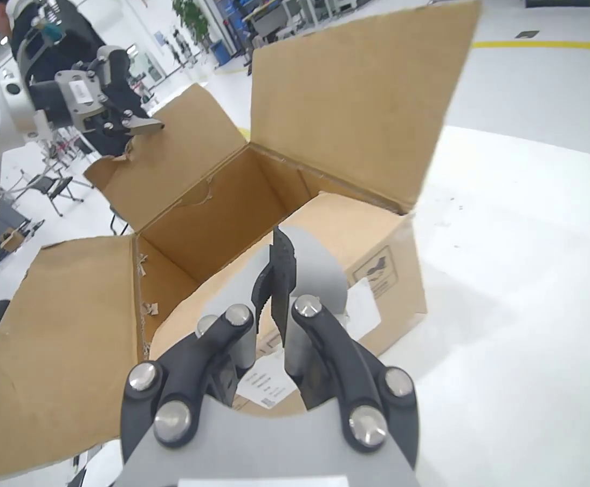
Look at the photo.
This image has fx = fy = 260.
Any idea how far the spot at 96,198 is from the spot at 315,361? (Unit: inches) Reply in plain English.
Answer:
Straight-line distance, the spot at 96,198 to the spot at 315,361: 181.1 in.
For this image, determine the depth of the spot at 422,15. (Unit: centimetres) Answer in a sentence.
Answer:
The distance between the lens and the spot at 422,15 is 15.1 cm.
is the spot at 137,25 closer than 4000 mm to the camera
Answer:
no
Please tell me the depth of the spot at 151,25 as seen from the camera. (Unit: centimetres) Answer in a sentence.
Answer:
The z-distance from the camera to the spot at 151,25 is 544.4 cm.
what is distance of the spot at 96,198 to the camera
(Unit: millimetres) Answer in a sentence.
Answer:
The distance from the camera to the spot at 96,198 is 3551 mm.
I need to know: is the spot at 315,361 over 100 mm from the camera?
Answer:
no
